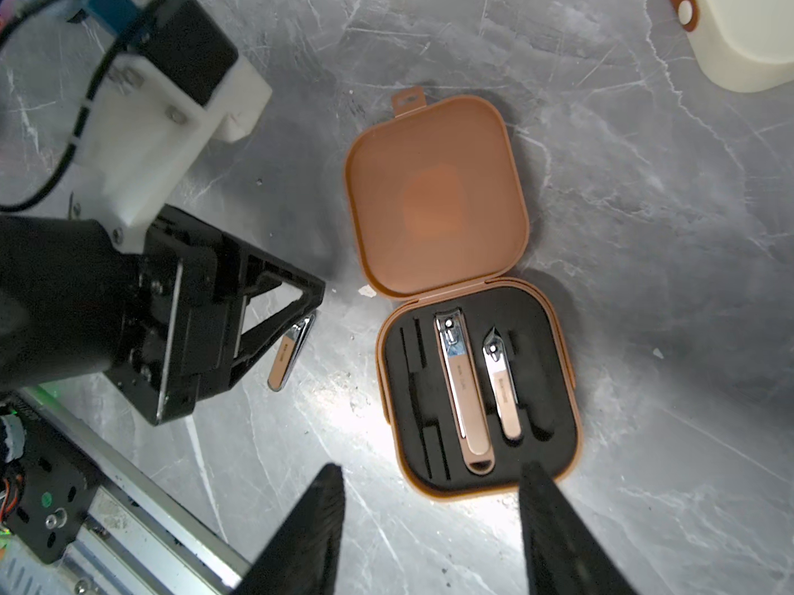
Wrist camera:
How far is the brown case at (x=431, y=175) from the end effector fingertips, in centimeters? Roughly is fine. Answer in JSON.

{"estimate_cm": 18}

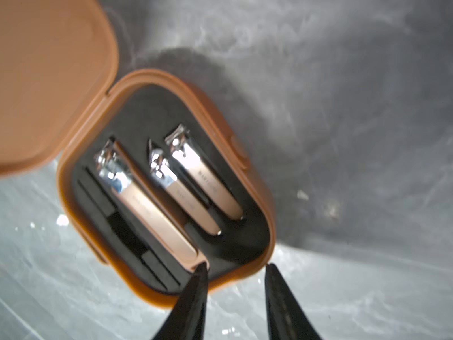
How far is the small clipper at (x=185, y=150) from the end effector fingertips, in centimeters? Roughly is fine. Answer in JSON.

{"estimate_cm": 6}

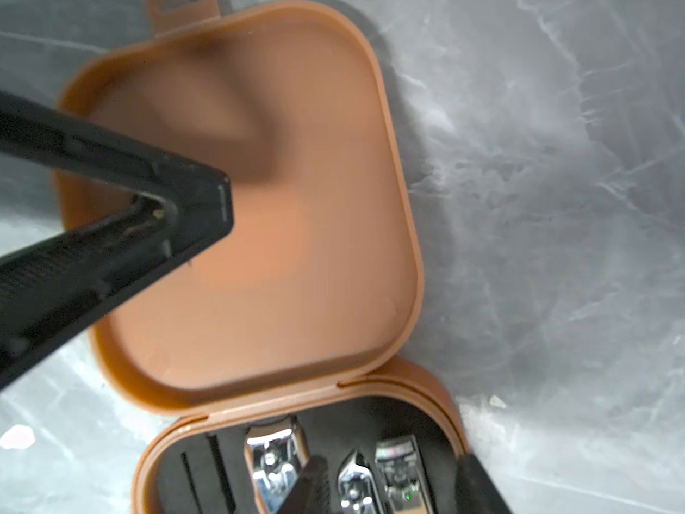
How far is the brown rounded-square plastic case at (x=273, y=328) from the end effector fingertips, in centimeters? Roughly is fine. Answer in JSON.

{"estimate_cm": 5}

